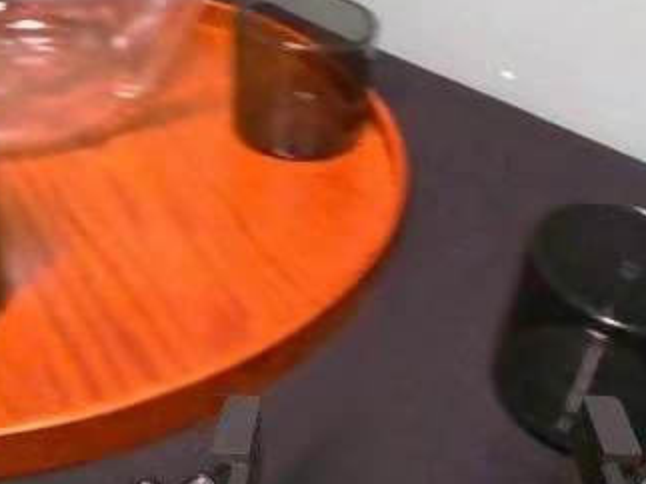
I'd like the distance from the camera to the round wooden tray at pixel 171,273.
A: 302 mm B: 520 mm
A
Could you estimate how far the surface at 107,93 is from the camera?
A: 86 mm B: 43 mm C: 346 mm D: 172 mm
C
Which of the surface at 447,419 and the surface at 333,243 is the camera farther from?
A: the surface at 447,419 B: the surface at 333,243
B
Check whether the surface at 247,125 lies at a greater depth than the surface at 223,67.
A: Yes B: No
B
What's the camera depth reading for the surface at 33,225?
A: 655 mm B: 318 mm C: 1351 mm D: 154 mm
B
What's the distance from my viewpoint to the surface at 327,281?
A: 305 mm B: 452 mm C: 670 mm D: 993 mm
A
